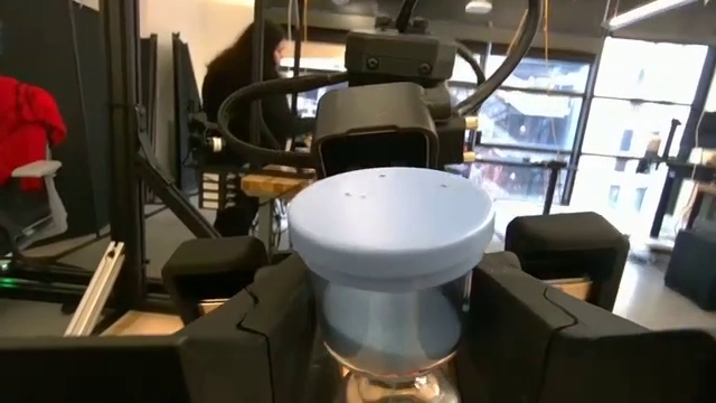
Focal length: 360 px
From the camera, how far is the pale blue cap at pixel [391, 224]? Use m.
0.074 meters
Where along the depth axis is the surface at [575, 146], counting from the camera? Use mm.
4146 millimeters
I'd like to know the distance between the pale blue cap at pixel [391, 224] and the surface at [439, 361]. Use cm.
3.4 centimeters
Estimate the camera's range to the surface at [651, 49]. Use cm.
388.7 centimeters
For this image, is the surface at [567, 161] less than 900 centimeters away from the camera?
yes
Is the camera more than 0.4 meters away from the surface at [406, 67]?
no
